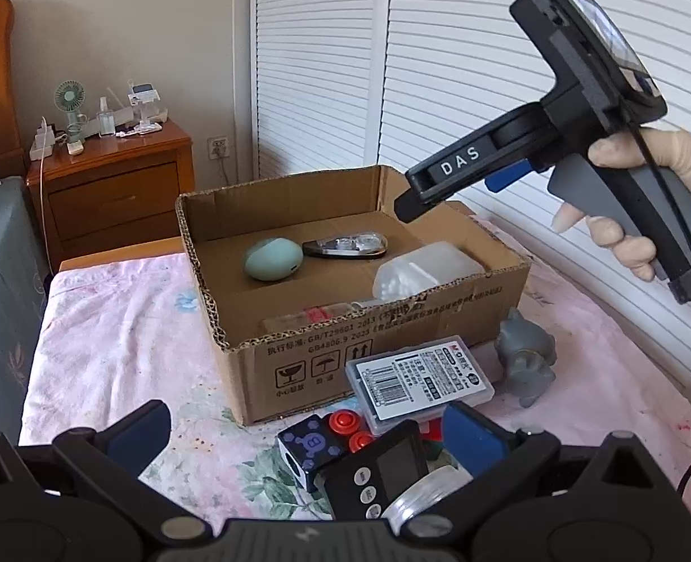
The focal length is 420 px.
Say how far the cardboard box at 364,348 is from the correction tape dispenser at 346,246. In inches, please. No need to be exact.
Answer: About 7 inches
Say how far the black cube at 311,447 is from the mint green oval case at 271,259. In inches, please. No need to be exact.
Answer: About 8 inches
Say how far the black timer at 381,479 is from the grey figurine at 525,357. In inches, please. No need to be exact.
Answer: About 6 inches
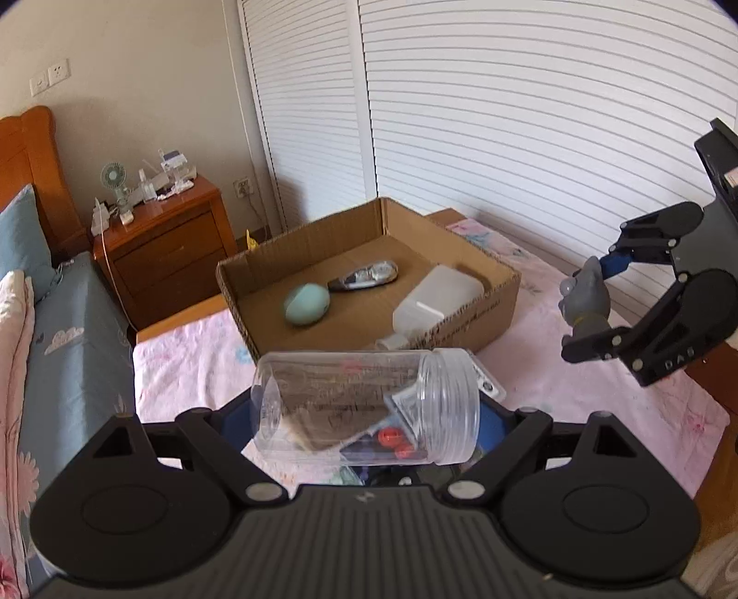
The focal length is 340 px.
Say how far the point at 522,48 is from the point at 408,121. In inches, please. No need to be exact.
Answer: About 13 inches
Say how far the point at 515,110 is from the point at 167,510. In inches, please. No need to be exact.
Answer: About 25 inches
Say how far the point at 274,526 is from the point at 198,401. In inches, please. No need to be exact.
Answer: About 13 inches
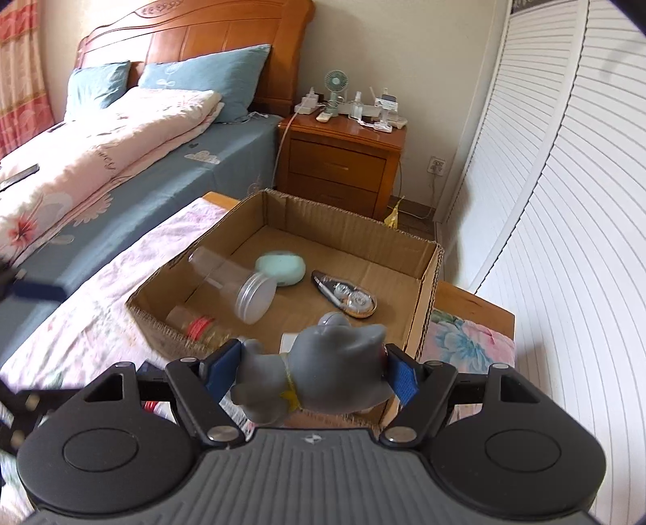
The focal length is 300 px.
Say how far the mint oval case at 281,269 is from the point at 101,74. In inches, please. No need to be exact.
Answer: About 74 inches
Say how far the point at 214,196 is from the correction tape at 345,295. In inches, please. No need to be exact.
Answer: About 13 inches
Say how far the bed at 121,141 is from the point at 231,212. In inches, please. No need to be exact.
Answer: About 25 inches
